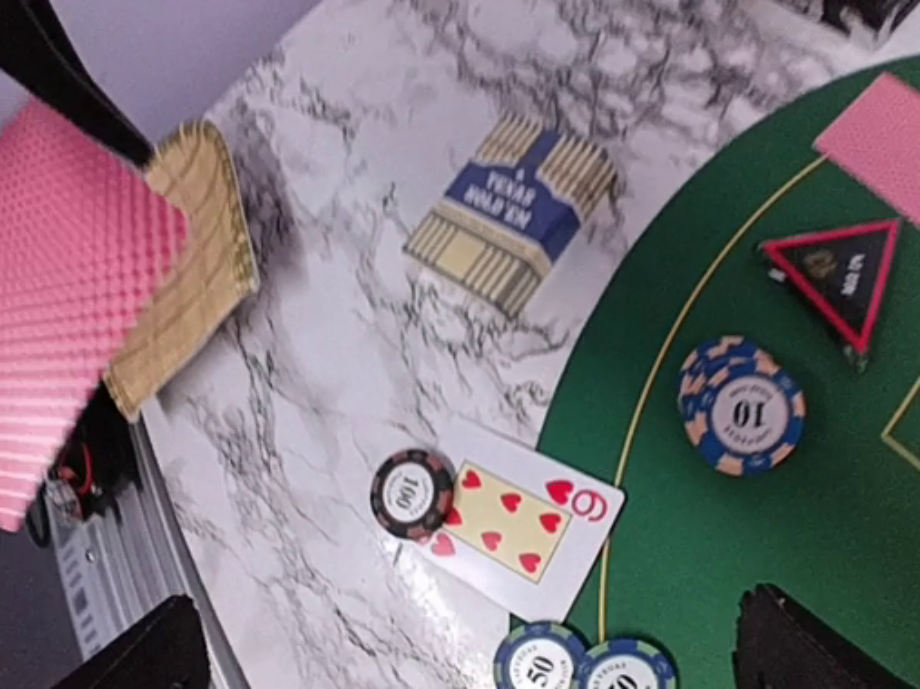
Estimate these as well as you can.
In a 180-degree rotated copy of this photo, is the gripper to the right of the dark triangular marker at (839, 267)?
Yes.
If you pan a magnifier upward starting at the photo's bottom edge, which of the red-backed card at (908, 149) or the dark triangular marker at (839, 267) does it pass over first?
The dark triangular marker.
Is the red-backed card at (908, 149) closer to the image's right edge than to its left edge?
Yes.
